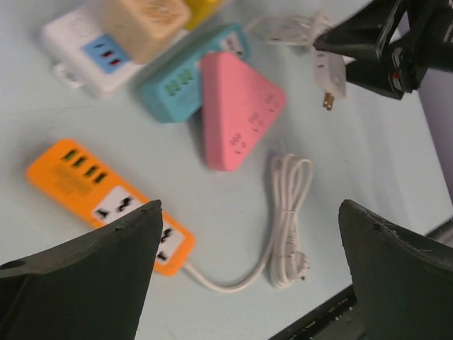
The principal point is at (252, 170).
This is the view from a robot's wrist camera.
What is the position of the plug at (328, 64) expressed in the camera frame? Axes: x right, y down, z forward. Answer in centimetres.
(8.3, -11.6, 33.3)
